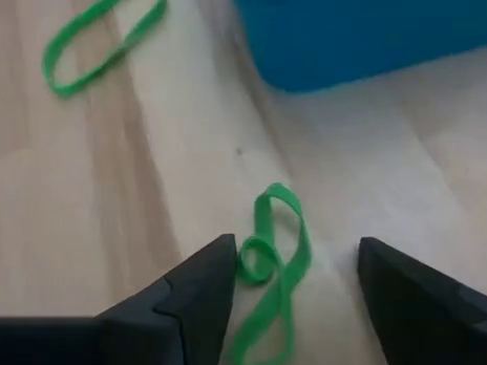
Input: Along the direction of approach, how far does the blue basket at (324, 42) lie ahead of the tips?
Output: 2 centimetres
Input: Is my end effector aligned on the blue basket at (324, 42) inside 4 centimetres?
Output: no
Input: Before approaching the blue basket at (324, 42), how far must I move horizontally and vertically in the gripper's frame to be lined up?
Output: right 1 centimetre and up 6 centimetres
